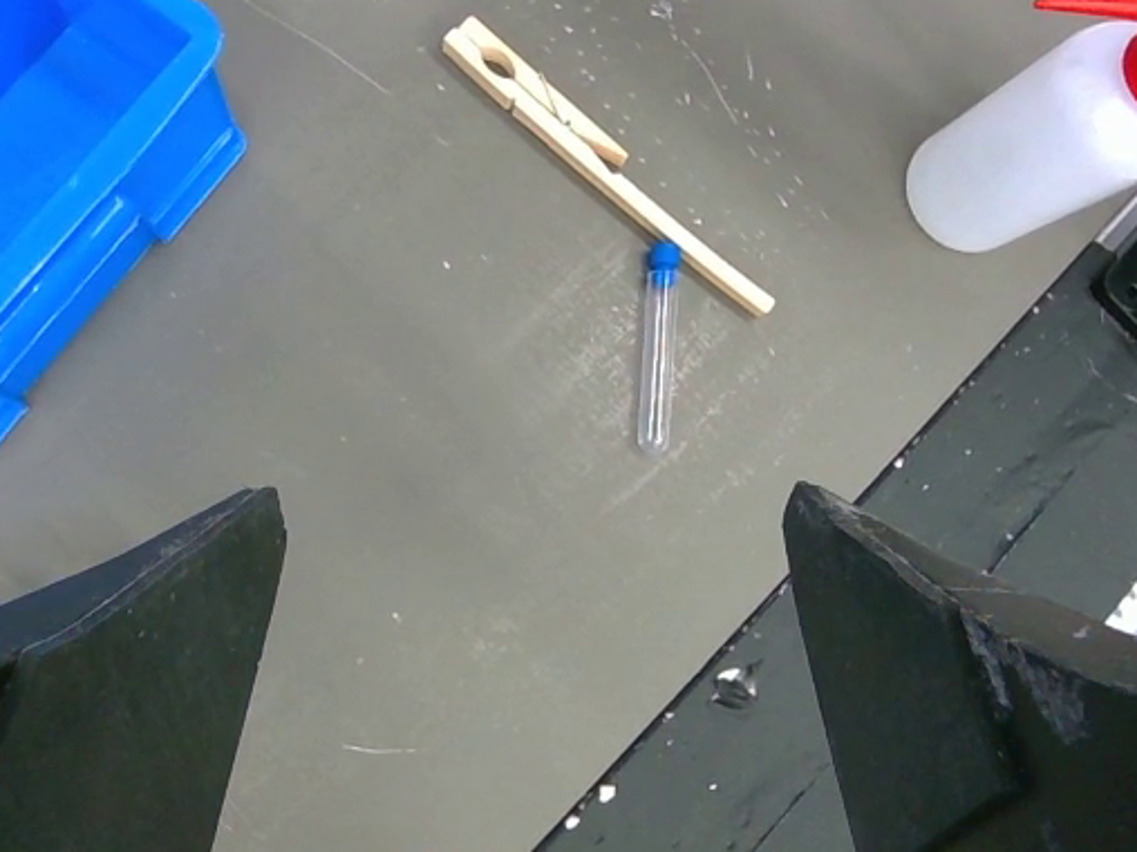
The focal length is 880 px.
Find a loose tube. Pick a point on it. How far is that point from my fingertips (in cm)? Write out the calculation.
Where the fingertips would meet: at (529, 509), depth ≈ 14.9 cm
Loose tube: at (652, 349), depth ≈ 37.1 cm
Forward = object depth − fingertip depth = 37.1 − 14.9 = 22.2 cm
Right of the fingertips ≈ 5.3 cm
Down from the fingertips ≈ -3.9 cm
Total distance = √(forward² + right² + down²) = √(22.2² + 5.3² + (-3.9)²) = 23.2 cm
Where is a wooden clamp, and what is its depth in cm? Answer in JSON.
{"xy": [612, 188], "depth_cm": 36.6}
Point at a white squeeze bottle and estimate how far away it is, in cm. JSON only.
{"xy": [1028, 137], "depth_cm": 32.5}
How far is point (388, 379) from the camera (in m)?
0.352
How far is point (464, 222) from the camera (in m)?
0.366
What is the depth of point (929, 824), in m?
0.094
